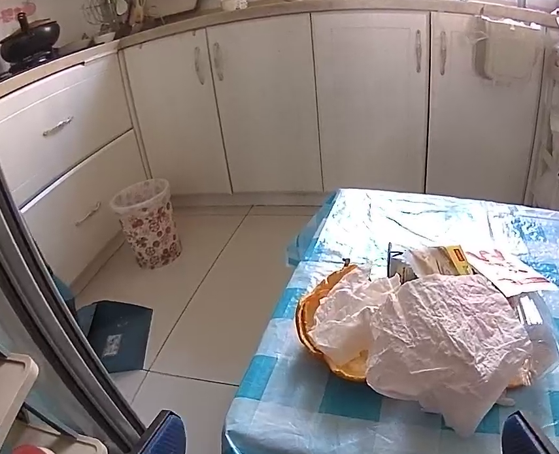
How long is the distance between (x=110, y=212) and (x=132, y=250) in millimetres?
172

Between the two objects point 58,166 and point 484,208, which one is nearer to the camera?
point 484,208

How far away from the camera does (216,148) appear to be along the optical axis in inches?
60.52

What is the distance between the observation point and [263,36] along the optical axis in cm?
126.4

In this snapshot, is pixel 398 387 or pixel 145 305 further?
pixel 145 305

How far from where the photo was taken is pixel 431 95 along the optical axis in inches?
46.99

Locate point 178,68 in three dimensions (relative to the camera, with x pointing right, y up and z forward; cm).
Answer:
(-38.7, 59.7, 139.8)

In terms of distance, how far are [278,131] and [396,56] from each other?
1.608ft

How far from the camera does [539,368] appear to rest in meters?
0.300

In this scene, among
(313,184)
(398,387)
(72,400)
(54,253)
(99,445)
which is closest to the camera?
(398,387)

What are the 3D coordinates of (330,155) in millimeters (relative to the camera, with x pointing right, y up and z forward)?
(175, 257, 1423)

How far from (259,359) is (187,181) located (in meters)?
1.340

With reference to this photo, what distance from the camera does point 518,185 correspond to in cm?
123.5

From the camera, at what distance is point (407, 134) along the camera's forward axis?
128.8 centimetres

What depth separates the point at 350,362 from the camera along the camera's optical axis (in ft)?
1.171

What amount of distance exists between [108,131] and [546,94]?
1525 millimetres

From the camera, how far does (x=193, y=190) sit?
5.468 ft

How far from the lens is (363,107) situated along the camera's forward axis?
1294mm

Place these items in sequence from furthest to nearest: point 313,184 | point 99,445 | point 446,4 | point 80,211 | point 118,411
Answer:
point 313,184
point 80,211
point 446,4
point 118,411
point 99,445

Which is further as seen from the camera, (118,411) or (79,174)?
(79,174)

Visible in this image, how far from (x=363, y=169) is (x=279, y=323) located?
105.6cm

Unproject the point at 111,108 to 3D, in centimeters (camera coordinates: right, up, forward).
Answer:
(-65.5, 47.6, 142.9)

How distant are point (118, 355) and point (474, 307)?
3.241 feet
